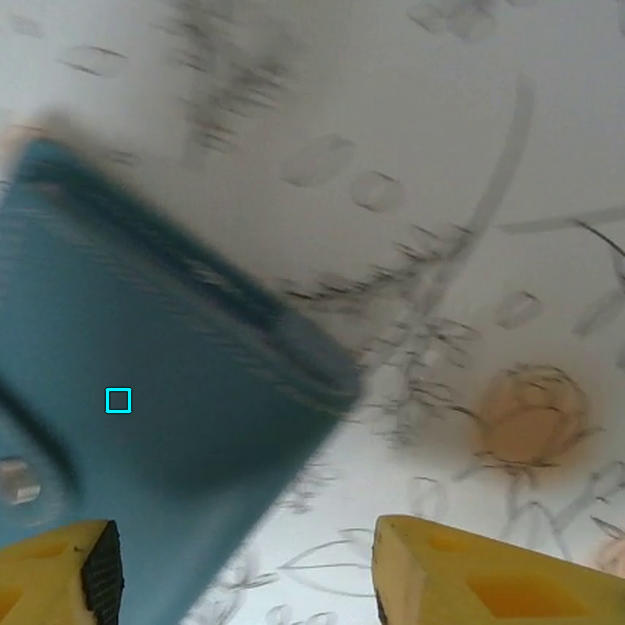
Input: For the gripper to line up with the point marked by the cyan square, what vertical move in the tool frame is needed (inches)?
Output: up by 0.6 in
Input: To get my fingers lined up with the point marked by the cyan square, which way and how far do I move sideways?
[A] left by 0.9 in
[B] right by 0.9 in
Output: A
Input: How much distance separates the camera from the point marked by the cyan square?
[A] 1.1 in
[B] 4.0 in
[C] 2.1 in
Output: B
